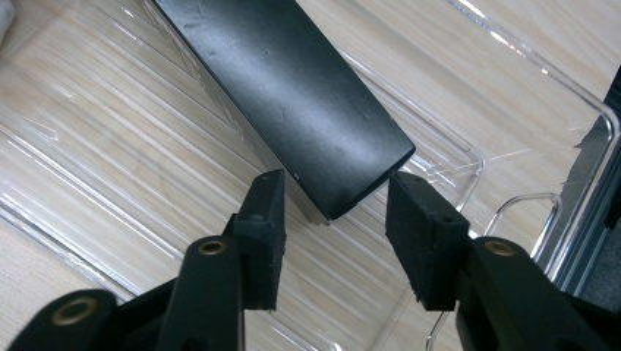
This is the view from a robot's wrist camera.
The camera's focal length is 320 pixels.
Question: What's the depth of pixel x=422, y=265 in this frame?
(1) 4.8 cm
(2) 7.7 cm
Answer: (2)

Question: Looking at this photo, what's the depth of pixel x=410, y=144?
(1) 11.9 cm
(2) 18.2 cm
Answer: (1)

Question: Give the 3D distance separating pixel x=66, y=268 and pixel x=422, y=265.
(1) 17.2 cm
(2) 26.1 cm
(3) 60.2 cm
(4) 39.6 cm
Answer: (1)

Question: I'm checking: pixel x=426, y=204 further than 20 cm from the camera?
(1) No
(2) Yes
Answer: (1)

